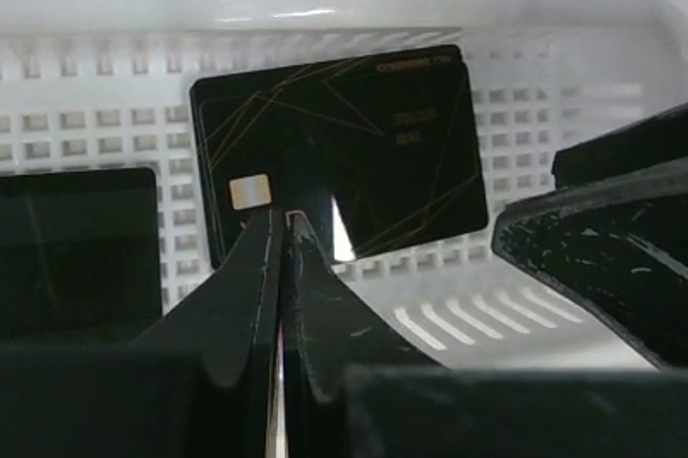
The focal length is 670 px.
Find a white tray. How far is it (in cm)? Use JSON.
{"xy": [12, 83], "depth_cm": 17.8}
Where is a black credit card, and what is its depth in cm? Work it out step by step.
Location: (371, 134)
Opposite edges: (325, 63), (350, 243)
Span in the image = sqrt((350 - 325)^2 + (243 - 63)^2) = 182 px
Actual span ≈ 5.4 cm
Depth = focal length * actual span / span in the image = 670 * 5.4 / 182 = 19.9 cm
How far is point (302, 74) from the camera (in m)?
0.193
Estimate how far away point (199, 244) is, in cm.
19.3
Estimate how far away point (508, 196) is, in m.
0.223
